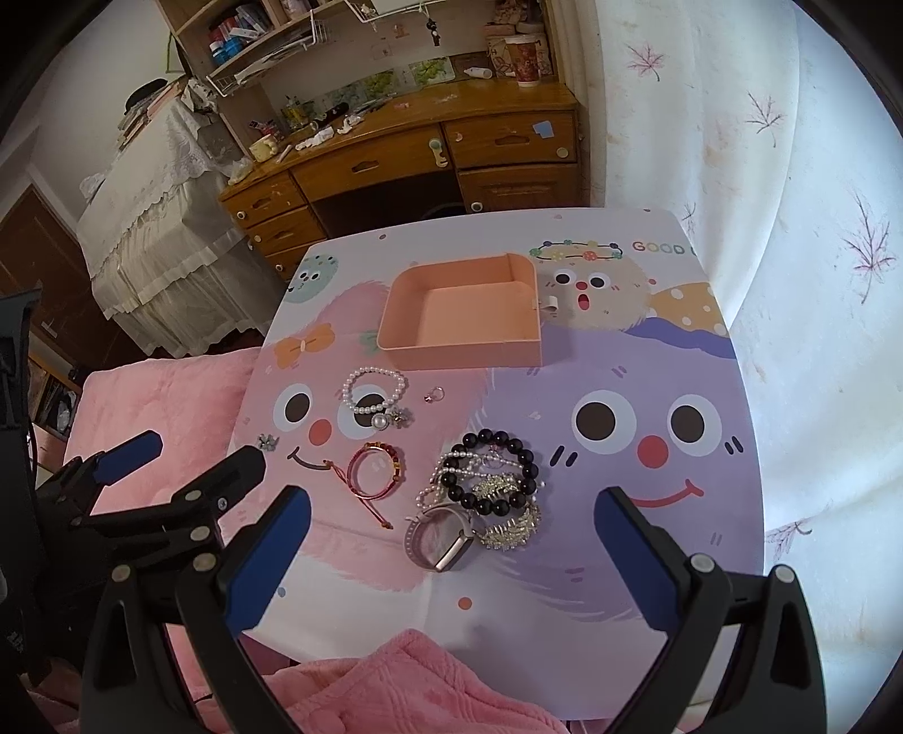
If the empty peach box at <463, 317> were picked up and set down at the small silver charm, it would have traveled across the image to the left.
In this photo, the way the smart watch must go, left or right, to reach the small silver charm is left.
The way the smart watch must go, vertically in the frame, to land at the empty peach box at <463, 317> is up.
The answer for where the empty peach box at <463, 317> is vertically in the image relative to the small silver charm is up.
